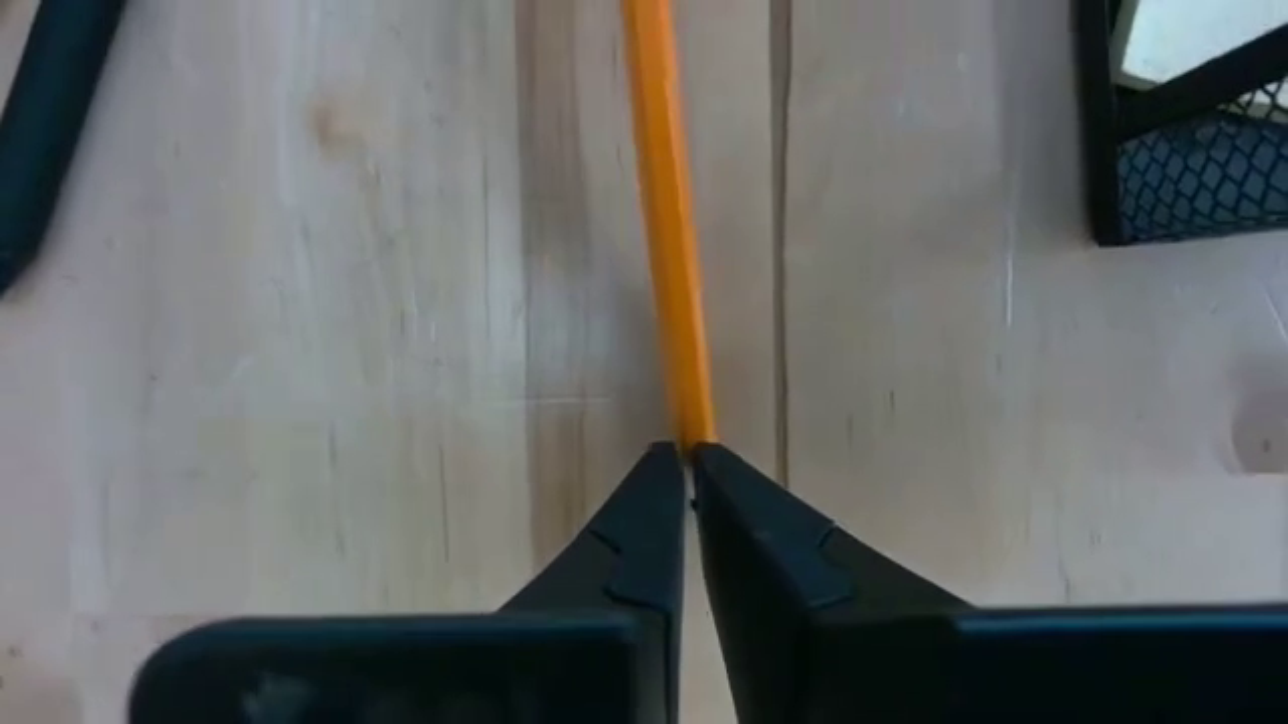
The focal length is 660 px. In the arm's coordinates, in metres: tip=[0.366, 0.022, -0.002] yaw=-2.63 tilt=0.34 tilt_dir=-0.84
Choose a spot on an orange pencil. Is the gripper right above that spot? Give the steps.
Orange pencil: at (665, 224)
Where the gripper would land: (703, 466)
Gap right in the image ≈ -0.007 m
Gap up in the image ≈ 0.041 m
Image right, in the arm's axes = (cos(yaw), sin(yaw)) = (cos(-2.63), sin(-2.63)) = (-0.872, -0.490)
Image up, in the arm's axes = (-sin(yaw), cos(yaw)) = (0.490, -0.872)
Move = gap right × image right + gap up × image up = -0.007 × (-0.872, -0.490) + 0.041 × (0.490, -0.872) = (0.026, -0.032) m
New position = tip + move = (0.366, 0.022) + (0.026, -0.032) = (0.392, -0.010) m
Length of the move = √(0.026² + (-0.032)²) = 0.041 m
Lined up (within 0.02 m)? 0.041 ≥ 0.02, so no
